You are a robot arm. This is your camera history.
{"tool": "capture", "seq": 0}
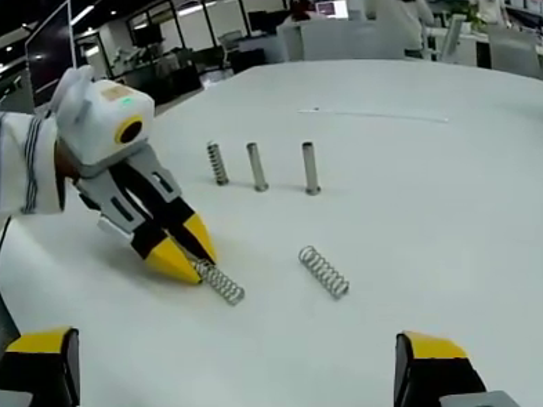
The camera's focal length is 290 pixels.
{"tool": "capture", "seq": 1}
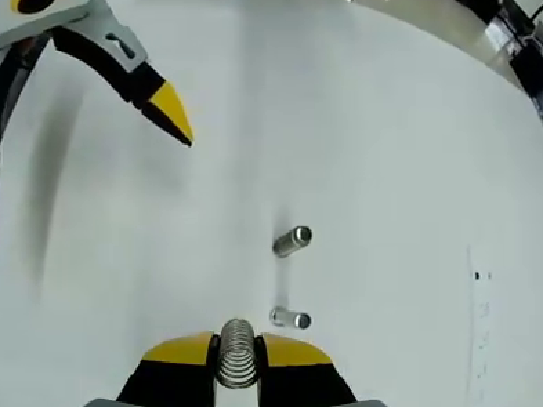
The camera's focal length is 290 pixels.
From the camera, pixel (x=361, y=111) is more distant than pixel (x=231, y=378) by 25 centimetres.
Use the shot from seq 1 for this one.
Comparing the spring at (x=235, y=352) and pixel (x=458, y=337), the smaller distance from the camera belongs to the spring at (x=235, y=352).
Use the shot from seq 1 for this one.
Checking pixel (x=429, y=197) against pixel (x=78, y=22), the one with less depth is pixel (x=78, y=22).
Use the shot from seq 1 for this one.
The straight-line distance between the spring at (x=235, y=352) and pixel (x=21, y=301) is 22 centimetres.
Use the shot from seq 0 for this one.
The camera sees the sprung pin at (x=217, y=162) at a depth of 36 centimetres.
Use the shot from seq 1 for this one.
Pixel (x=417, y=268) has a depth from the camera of 29 centimetres.
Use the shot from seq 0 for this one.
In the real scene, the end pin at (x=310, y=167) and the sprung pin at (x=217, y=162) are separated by 12 centimetres, point to point.
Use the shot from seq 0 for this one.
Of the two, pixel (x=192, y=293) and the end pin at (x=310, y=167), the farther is the end pin at (x=310, y=167).
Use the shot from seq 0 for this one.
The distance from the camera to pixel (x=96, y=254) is 30 centimetres.
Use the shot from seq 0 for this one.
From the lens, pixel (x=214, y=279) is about 24 centimetres away.
